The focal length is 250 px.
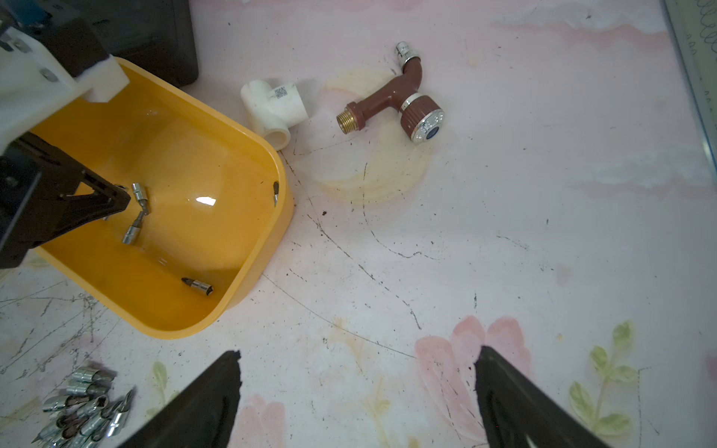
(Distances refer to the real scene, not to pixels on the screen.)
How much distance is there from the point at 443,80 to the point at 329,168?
0.158 m

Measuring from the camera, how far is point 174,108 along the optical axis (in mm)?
271

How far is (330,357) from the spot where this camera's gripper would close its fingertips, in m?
0.160

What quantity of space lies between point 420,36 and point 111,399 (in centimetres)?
47.9

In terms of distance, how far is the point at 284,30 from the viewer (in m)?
0.306

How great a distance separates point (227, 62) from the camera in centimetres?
30.1

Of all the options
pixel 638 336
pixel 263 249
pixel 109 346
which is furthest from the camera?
pixel 109 346

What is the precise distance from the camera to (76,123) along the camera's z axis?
248 millimetres

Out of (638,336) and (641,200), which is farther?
(641,200)

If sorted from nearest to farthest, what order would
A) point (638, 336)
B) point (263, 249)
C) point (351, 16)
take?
1. point (263, 249)
2. point (638, 336)
3. point (351, 16)

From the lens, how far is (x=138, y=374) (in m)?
0.242

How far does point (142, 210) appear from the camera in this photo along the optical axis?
0.265m

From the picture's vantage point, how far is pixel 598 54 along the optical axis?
0.280m

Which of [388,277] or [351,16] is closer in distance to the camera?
[388,277]

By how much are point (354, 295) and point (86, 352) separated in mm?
271

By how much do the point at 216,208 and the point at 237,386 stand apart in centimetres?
21.2

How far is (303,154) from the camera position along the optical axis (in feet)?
0.903

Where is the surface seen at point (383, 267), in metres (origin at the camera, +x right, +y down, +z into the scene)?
(0.028, 0.045, 0.249)

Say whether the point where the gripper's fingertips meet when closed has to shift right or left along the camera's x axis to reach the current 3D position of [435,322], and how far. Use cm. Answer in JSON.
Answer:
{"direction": "right", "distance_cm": 7.6}

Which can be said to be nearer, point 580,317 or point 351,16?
point 580,317

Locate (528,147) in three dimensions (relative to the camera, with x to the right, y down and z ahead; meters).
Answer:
(0.183, -0.070, 0.264)

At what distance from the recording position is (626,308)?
232 mm

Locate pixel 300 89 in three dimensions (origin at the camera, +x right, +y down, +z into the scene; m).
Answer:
(-0.063, -0.140, 0.290)

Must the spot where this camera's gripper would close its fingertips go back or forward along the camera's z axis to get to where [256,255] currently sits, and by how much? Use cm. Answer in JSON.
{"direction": "forward", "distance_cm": 9.6}

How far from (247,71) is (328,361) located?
31.2 cm

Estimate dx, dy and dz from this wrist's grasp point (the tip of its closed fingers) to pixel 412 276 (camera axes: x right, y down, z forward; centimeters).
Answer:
(5.6, 0.2, 15.1)

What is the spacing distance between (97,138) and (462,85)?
399 millimetres
